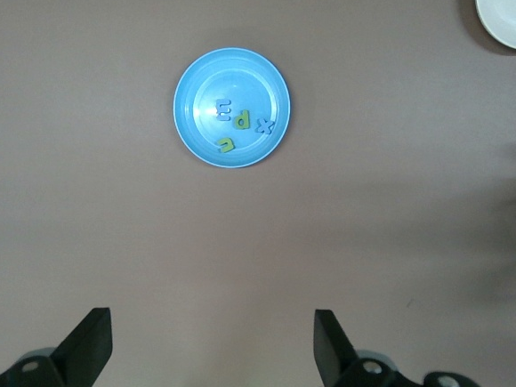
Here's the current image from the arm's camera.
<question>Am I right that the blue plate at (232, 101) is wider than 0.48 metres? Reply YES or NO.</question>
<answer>NO</answer>
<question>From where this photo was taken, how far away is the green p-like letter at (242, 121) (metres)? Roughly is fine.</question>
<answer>0.60 metres</answer>
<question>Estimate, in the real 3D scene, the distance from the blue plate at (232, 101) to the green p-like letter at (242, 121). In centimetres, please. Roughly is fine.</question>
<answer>4 centimetres</answer>
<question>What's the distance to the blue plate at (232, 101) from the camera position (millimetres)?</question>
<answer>599 millimetres</answer>
